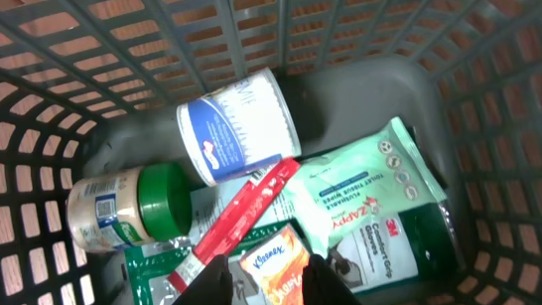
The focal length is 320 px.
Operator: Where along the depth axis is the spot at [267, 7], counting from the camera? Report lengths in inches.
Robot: approx. 8 inches
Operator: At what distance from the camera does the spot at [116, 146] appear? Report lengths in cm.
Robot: approx. 32 centimetres
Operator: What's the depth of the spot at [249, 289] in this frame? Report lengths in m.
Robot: approx. 0.29 metres
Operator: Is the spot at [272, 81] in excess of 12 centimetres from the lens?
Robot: yep
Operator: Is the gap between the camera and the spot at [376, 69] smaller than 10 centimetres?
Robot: nope
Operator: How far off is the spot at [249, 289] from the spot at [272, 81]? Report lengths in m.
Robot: approx. 0.19 metres
